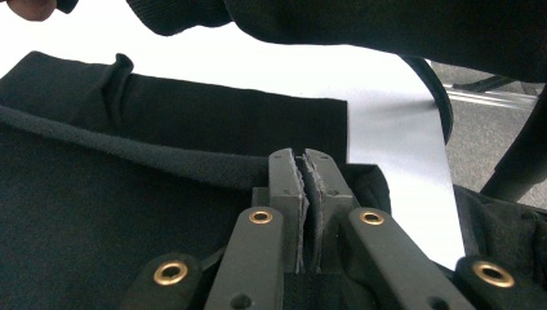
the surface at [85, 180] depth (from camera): 197 mm
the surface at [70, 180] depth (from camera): 197 mm
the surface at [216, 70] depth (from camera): 277 mm
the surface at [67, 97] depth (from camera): 244 mm
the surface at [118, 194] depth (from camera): 191 mm
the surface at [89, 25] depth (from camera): 323 mm
